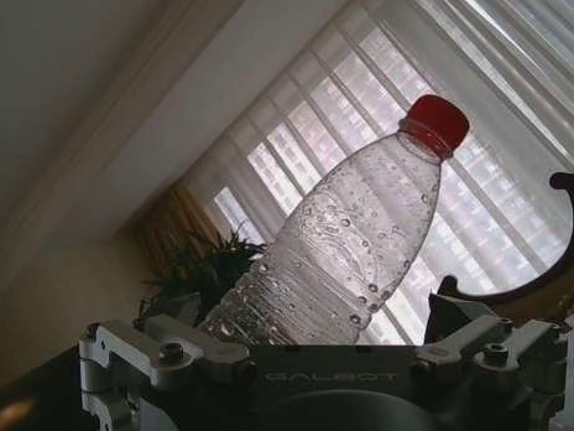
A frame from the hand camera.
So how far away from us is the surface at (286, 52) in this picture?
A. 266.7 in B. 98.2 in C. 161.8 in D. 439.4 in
B
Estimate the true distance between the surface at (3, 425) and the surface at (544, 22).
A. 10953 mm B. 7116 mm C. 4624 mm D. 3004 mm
D
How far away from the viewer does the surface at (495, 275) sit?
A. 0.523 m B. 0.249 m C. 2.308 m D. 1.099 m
C
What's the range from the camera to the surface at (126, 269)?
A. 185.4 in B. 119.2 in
B
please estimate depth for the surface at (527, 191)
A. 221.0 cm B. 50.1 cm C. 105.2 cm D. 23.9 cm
A
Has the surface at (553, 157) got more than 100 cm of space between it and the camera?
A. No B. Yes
B
